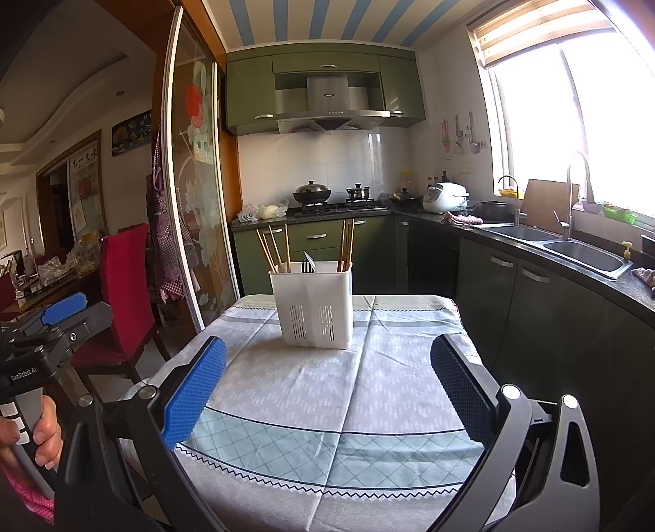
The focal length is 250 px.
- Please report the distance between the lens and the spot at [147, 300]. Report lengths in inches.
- Close to 45.6 in.
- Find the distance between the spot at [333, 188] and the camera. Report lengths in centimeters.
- 237.0 cm.
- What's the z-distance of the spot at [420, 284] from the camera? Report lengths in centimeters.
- Roughly 164.2 cm.
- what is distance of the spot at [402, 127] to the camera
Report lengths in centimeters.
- The depth is 225.4 cm.
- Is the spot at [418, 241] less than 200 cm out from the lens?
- Yes
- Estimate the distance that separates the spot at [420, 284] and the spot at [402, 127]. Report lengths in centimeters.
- About 171.4 cm, straight-line.
